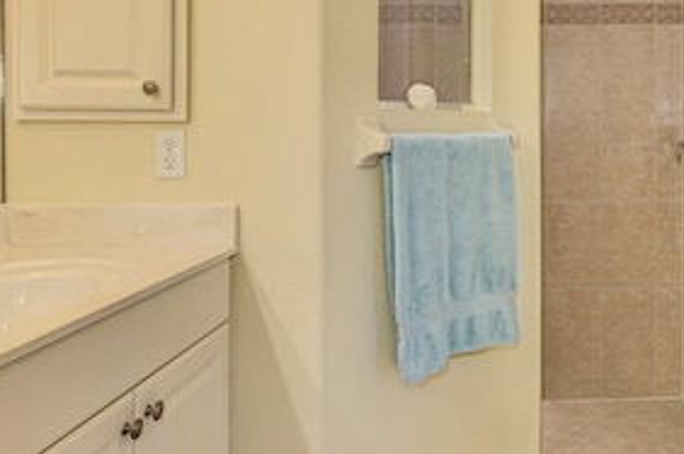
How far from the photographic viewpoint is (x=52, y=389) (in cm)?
112

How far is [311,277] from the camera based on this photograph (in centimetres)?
160

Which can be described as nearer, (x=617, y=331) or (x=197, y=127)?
(x=197, y=127)

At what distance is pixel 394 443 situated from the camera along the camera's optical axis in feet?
5.88

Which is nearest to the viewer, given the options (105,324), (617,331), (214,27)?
(105,324)

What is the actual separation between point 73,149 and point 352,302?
785 millimetres

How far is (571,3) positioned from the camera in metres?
2.50

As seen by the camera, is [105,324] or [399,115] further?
[399,115]

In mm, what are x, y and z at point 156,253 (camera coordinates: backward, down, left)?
(-1577, 42, 395)

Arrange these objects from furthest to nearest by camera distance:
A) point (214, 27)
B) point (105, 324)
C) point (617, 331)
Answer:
point (617, 331) → point (214, 27) → point (105, 324)

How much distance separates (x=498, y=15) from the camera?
1.79 meters

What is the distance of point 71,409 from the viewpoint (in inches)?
46.0

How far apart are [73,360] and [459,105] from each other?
1.17m

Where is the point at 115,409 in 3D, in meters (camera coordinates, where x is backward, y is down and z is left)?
(-1.27, 0.30, 0.37)

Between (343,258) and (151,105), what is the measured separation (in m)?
0.59

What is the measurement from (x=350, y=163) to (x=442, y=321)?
20.2 inches

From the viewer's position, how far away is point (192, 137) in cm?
163

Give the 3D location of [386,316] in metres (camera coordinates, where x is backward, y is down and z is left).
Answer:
(-1.73, 0.23, -0.14)

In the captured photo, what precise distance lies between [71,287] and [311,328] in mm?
512

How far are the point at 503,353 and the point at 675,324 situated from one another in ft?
3.98

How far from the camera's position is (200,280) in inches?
59.1

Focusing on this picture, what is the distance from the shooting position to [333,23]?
1.51 metres

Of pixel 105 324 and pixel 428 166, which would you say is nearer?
pixel 105 324
